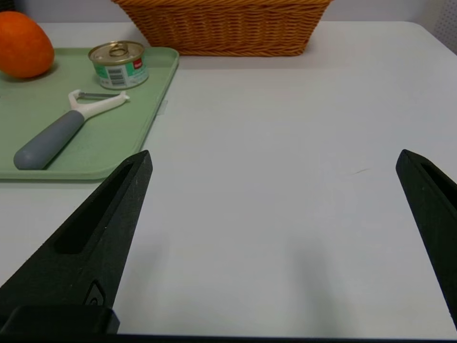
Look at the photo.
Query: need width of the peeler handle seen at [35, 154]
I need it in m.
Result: 0.022
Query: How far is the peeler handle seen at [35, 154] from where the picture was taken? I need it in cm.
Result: 25.4
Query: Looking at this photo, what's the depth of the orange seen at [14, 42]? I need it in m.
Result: 0.355
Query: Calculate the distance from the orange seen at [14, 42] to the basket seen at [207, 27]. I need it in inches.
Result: 9.0
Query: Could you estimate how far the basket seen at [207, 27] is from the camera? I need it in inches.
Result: 16.4
